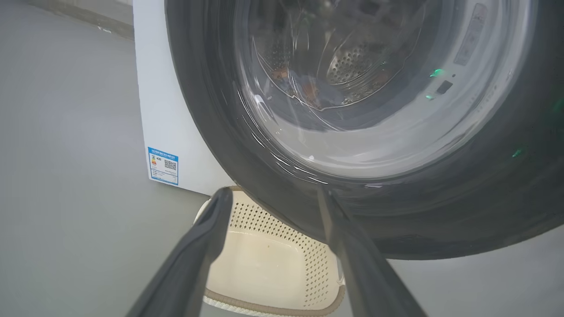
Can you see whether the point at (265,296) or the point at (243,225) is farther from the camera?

That would be the point at (243,225).

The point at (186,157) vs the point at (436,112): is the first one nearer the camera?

No

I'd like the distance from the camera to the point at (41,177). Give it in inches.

It's roughly 17.5 inches from the lens.

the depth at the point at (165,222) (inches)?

Around 18.6 inches.

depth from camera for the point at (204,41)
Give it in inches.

Approximately 11.2 inches.

